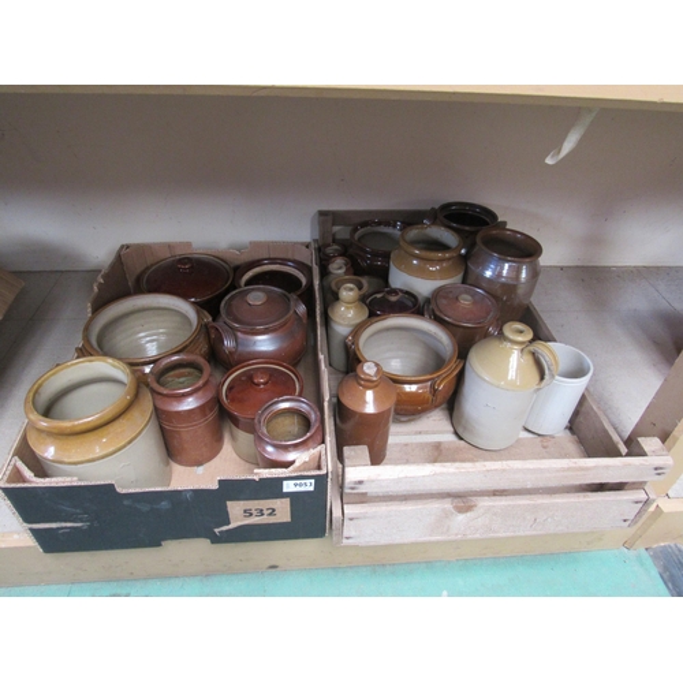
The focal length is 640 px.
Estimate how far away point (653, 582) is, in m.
0.953
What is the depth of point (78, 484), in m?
0.755
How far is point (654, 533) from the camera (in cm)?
96.7
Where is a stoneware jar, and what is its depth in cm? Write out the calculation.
Pixel: (96, 425)
Edge pixels: (36, 381), (170, 478)
Size in the image = √((170 − 36)² + (478 − 381)²) = 165 px
Real size ≈ 20.4 cm
Distance from the camera = focal length × real size ÷ size in the image = 640 × 20.4 ÷ 165 = 79.1 cm
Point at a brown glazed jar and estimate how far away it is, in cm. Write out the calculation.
Pixel: (187, 409)
Edge pixels: (175, 355), (198, 465)
Size in the image = √((198 − 175)² + (465 − 355)²) = 112 px
Real size ≈ 15.4 cm
Distance from the camera = focal length × real size ÷ size in the image = 640 × 15.4 ÷ 112 = 88.0 cm
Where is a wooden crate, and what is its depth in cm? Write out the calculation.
Pixel: (485, 478)
Edge pixels: (329, 440), (654, 500)
Size in the image = √((654 − 329)² + (500 − 440)²) = 330 px
Real size ≈ 44.3 cm
Distance from the camera = focal length × real size ÷ size in the image = 640 × 44.3 ÷ 330 = 85.9 cm
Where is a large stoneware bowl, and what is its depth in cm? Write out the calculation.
Pixel: (146, 331)
Edge pixels: (82, 335), (205, 327)
Size in the image = √((205 − 82)² + (335 − 327)²) = 123 px
Real size ≈ 19.7 cm
Distance from the camera = focal length × real size ÷ size in the image = 640 × 19.7 ÷ 123 = 102.5 cm
